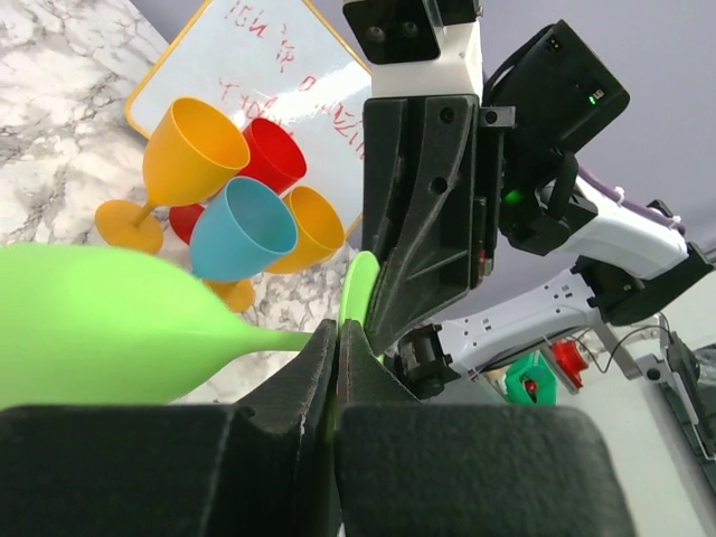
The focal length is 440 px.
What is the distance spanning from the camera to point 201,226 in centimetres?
38.9

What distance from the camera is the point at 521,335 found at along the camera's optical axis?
0.57m

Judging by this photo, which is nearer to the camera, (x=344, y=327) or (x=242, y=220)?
(x=344, y=327)

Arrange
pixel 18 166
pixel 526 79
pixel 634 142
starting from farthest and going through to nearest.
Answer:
pixel 634 142 → pixel 18 166 → pixel 526 79

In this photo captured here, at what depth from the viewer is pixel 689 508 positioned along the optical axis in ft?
6.96

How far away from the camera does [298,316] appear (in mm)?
636

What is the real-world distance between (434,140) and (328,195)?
19.04 inches

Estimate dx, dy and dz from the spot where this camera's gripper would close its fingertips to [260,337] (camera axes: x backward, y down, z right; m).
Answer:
(-0.034, 0.008, -0.036)

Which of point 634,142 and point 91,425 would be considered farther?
point 634,142

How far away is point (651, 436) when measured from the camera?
245.3 cm

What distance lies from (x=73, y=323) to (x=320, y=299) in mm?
534

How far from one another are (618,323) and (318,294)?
417 mm

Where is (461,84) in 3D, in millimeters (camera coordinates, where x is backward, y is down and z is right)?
(-214, -93, 49)

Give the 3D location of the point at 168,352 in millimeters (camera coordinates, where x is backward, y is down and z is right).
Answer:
(-175, 32, -78)

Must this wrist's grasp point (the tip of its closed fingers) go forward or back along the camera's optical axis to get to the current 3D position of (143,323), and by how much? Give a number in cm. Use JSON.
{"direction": "forward", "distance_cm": 2.3}

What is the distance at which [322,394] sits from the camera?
8.6cm

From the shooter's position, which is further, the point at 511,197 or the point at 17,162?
the point at 17,162

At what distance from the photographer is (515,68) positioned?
26.8 cm

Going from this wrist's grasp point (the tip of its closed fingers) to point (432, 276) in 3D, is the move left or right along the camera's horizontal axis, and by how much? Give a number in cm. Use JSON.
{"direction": "right", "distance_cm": 4.3}

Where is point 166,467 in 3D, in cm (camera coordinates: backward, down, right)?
(-3.1, 1.4, -1.4)

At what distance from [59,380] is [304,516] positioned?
14.3cm

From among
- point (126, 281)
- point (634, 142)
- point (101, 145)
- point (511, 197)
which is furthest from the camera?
point (634, 142)

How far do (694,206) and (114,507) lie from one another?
3.073 ft

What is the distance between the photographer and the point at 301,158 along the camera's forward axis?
529 millimetres

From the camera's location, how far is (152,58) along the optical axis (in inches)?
26.88

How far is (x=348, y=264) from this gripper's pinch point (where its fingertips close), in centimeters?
66.9

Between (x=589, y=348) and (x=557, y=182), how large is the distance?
4.580 feet
